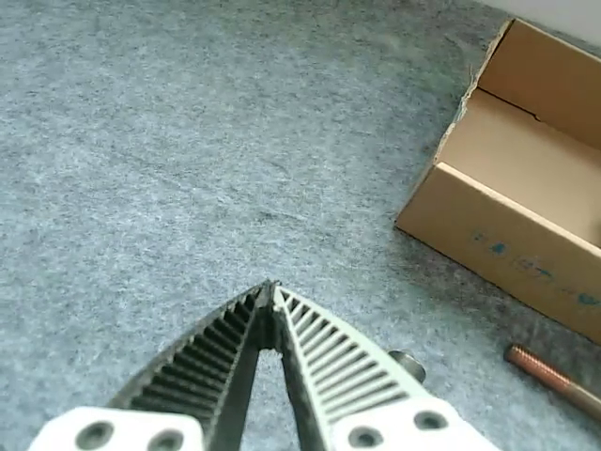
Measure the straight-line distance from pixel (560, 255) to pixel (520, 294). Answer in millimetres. Roughly 38 mm
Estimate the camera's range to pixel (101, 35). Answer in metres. Roughly 0.270 m
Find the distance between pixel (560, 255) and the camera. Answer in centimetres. Roughly 18.2 cm
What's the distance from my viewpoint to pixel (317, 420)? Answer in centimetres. Roughly 8.1 cm
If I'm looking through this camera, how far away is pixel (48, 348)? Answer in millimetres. Roughly 169 mm
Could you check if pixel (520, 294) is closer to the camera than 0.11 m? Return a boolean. False
